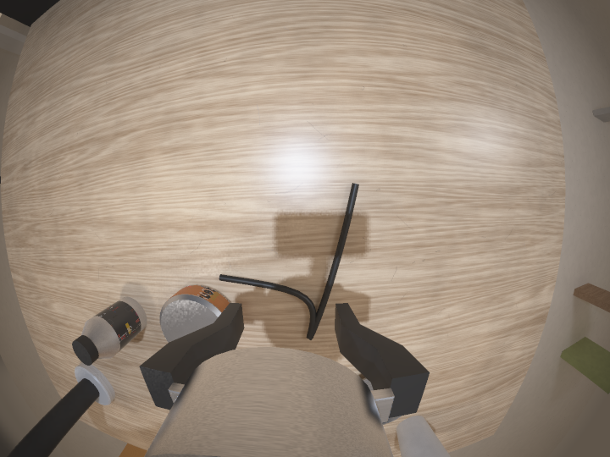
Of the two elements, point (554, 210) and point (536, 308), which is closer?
point (554, 210)

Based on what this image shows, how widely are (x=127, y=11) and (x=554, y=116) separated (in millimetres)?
648

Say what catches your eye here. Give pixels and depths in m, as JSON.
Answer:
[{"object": "can", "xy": [191, 311], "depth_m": 0.221}, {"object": "cup", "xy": [418, 439], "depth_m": 0.234}, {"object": "bottle", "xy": [110, 331], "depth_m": 0.193}]

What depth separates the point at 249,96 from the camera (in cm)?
22.5

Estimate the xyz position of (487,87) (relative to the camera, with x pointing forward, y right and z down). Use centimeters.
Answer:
(21.8, 22.4, -17.3)

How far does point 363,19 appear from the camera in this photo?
21.0cm

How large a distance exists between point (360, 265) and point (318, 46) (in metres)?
0.234

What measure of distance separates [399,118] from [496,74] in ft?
0.568

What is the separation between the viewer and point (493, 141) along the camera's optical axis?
228 millimetres

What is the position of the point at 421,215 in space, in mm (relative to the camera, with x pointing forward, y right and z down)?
(241, 120, -14)

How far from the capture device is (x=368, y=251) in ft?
0.810

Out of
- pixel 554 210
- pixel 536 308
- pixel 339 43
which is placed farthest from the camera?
pixel 536 308

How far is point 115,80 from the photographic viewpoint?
218 millimetres

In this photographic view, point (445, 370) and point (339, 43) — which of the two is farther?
point (445, 370)

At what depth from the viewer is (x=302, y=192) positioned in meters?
0.239

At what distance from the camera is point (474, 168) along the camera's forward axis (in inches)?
9.18

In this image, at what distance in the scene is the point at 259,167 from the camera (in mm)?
236

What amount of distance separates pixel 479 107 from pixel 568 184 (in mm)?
1655
